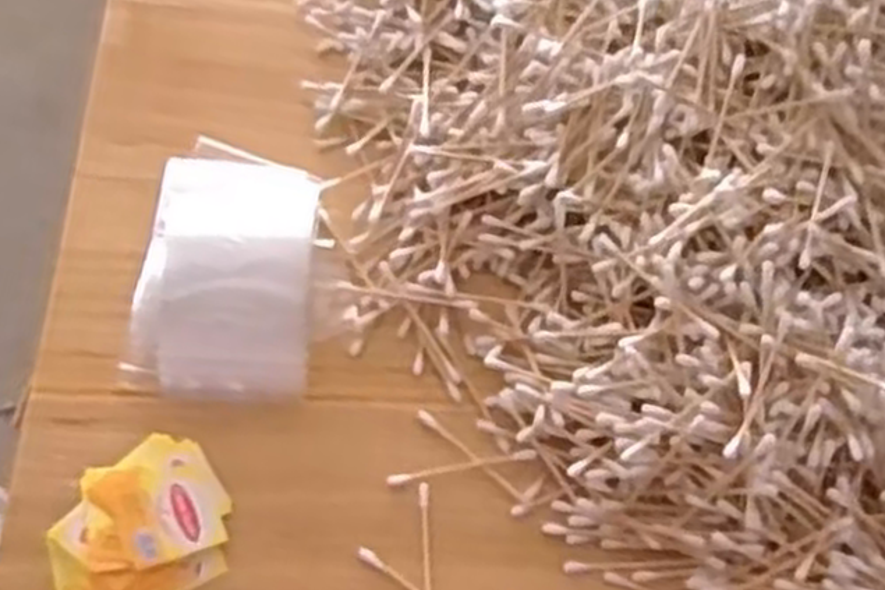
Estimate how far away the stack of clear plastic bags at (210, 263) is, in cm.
50.7
